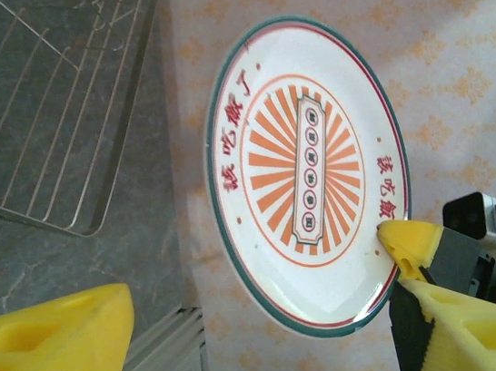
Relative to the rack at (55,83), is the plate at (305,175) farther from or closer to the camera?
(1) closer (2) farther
1
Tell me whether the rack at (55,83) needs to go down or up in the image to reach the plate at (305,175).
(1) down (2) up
1
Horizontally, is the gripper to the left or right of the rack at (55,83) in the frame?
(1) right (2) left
1
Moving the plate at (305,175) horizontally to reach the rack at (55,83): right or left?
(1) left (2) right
1
